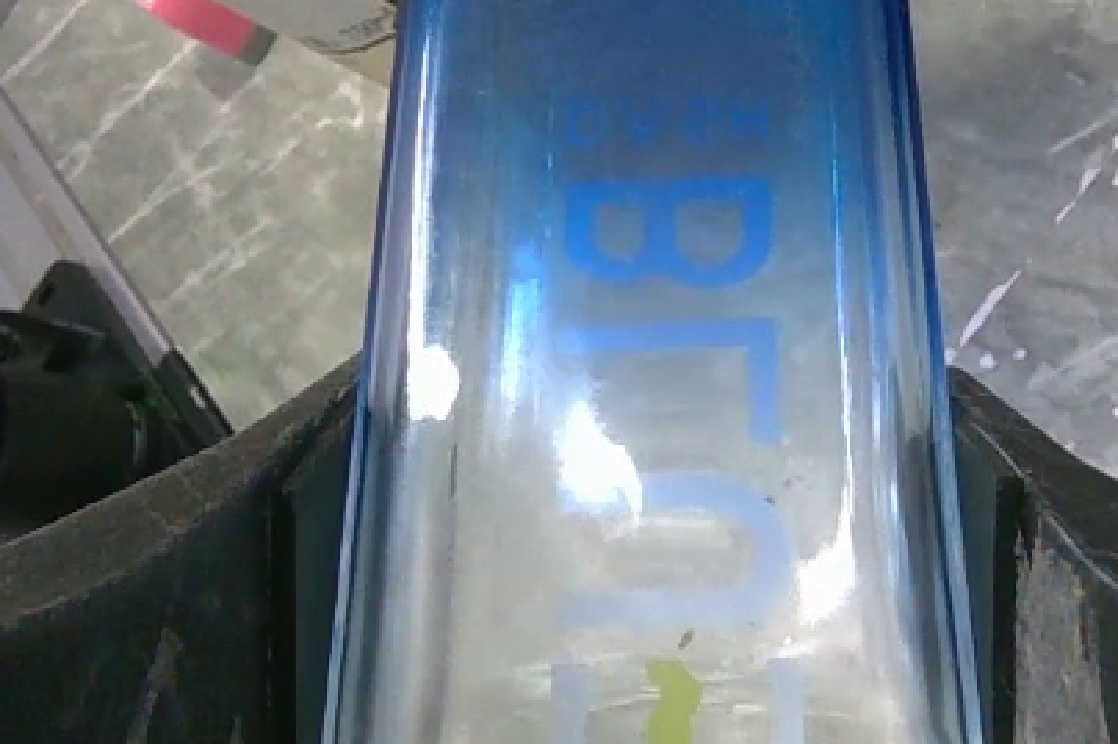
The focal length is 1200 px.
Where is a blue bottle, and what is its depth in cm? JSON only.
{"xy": [654, 695], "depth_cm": 10.6}
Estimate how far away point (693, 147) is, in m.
0.127
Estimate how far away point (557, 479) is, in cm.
11.3
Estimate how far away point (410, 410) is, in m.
0.117
